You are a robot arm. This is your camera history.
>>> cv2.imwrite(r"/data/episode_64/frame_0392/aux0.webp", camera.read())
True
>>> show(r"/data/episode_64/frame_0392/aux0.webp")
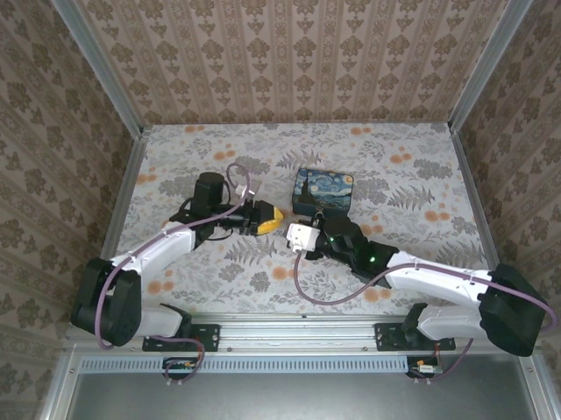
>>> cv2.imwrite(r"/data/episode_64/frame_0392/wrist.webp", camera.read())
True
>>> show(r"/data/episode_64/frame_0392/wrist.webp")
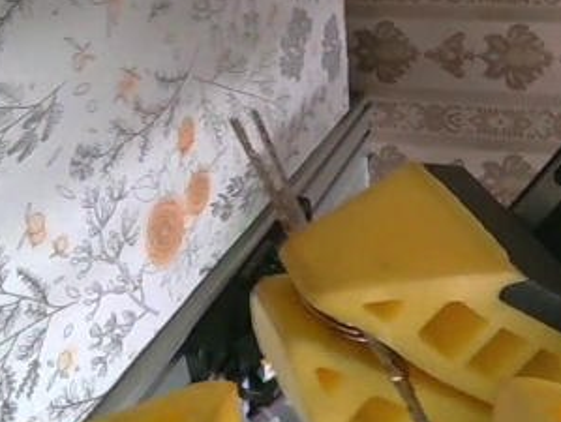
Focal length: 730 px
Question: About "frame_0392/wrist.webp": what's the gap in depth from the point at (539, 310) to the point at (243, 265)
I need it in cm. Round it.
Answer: 39 cm

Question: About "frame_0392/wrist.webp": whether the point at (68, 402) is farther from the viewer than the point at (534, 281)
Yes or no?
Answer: yes

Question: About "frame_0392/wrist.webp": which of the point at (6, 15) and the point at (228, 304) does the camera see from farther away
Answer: the point at (228, 304)

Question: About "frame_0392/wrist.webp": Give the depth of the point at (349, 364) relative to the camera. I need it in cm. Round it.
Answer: 13 cm

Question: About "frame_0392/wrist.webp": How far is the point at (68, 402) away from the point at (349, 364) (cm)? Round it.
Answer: 26 cm

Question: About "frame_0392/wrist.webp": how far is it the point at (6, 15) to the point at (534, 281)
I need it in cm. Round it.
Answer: 24 cm

